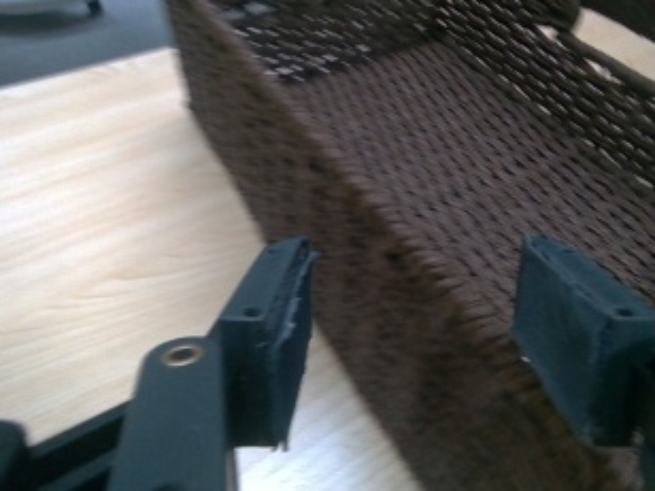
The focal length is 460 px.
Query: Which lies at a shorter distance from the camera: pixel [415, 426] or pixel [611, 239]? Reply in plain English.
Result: Depth-wise, of pixel [415, 426] and pixel [611, 239], the nearer is pixel [415, 426].
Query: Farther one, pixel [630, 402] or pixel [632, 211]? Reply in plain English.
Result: Of the two, pixel [630, 402] and pixel [632, 211], the farther is pixel [632, 211].
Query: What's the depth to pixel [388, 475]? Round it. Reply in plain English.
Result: The camera sees pixel [388, 475] at a depth of 0.20 meters.
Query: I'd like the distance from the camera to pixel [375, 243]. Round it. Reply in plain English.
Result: Pixel [375, 243] appears at a camera distance of 0.16 meters.
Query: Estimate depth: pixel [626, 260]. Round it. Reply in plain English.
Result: Pixel [626, 260] appears at a camera distance of 0.26 meters.
